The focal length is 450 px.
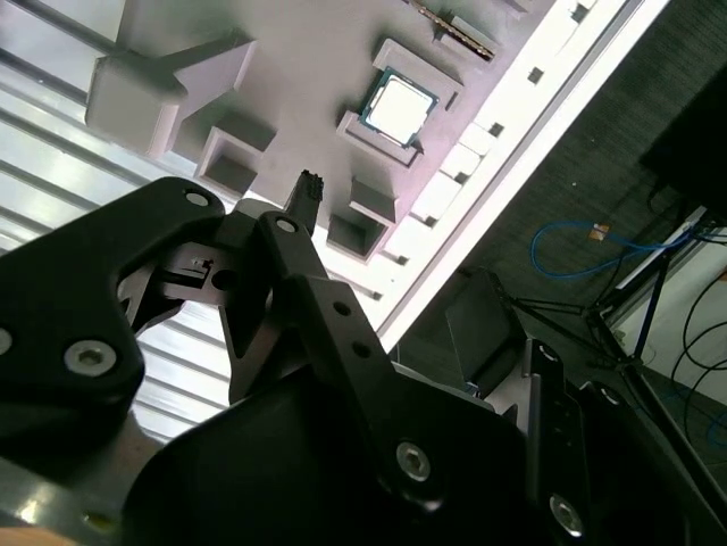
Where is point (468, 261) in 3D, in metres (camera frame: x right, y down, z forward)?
(0.318, -0.024, 1.345)

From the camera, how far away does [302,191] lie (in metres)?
0.14

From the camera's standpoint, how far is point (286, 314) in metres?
0.09

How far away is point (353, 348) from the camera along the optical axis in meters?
0.08

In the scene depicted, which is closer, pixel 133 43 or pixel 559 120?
pixel 133 43

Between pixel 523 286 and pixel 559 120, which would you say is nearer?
pixel 559 120

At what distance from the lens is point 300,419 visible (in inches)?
2.87

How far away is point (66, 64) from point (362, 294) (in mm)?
264

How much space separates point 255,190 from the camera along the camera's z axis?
12.86 inches

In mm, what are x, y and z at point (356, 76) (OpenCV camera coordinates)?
(-4, -121, 283)

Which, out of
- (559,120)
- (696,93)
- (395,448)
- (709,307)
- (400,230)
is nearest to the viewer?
(395,448)

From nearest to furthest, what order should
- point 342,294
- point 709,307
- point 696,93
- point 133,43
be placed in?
point 342,294 < point 133,43 < point 696,93 < point 709,307

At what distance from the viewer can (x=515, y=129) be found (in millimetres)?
305

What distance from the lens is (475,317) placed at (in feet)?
0.48

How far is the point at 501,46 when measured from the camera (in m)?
0.27

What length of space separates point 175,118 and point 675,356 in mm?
1595

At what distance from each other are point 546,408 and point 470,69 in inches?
9.54

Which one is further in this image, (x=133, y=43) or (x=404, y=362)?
(x=404, y=362)

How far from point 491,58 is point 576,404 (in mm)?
215

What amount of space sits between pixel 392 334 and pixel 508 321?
269 mm

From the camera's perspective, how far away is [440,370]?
1.60 meters

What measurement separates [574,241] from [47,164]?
1295mm

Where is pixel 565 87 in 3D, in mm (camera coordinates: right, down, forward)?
(132, -119, 291)
